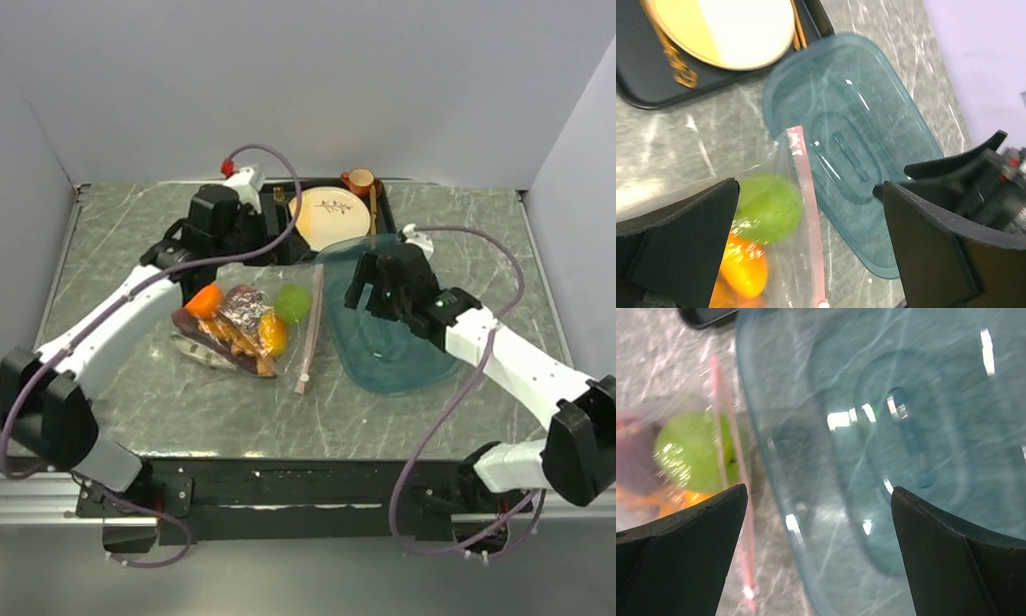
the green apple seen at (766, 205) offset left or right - Left by 0.049 m.
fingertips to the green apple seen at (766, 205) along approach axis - 0.042 m.
